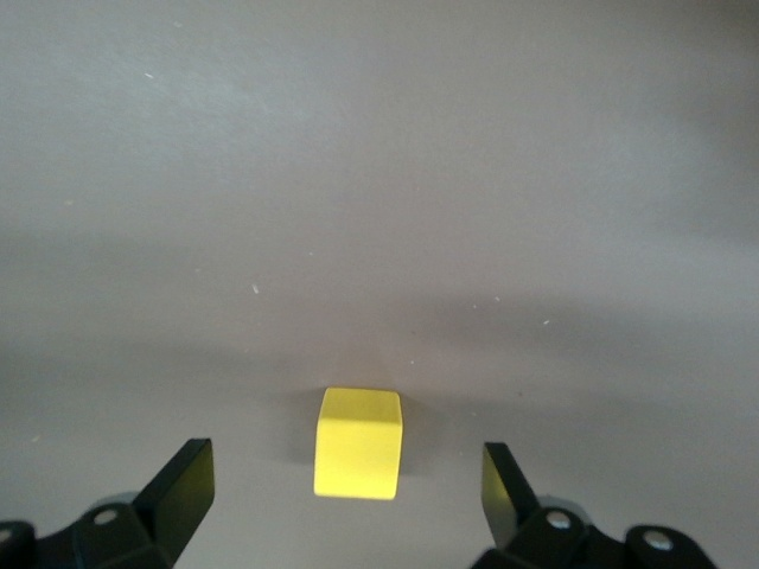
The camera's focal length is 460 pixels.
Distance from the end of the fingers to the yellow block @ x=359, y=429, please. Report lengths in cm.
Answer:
9.9 cm in a straight line.
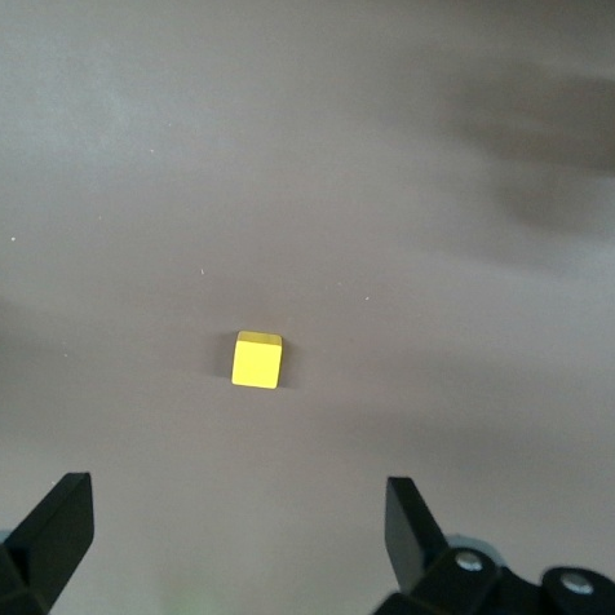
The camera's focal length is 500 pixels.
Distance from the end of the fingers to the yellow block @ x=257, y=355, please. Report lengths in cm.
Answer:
37.4 cm in a straight line.
